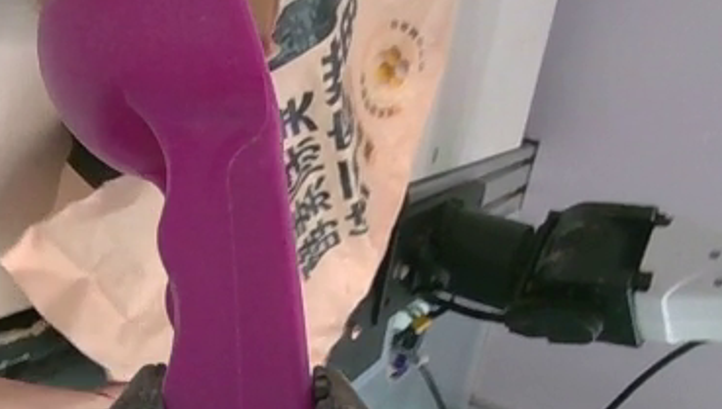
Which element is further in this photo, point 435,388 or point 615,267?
point 435,388

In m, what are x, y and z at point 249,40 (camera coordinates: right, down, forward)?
(-0.021, -0.031, 0.160)

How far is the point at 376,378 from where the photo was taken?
1.909ft

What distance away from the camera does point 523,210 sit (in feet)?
2.968

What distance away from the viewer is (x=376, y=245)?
358mm

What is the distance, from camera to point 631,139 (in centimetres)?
85.2

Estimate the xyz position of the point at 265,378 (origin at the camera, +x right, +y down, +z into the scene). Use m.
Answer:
(-0.014, 0.026, 0.123)

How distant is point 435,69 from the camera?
0.373 m

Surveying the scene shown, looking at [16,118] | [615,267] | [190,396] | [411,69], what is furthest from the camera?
[615,267]

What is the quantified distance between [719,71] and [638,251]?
0.365 m

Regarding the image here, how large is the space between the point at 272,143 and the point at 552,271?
15.81 inches

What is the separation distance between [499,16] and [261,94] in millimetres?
503

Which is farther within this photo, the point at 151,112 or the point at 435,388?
the point at 435,388

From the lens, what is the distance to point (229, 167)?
0.486 ft

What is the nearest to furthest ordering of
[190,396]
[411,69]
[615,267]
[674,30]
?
1. [190,396]
2. [411,69]
3. [615,267]
4. [674,30]

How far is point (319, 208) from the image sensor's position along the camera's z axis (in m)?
0.307

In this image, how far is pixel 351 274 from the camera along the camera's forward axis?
1.114 feet

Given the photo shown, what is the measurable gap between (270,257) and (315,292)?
0.182m

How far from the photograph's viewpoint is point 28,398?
24.3cm

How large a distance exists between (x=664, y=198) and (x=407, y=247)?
38.2 cm

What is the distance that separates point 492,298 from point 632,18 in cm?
39.3

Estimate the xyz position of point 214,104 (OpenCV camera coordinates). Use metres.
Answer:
(-0.028, -0.018, 0.156)

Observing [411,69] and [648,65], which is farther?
[648,65]
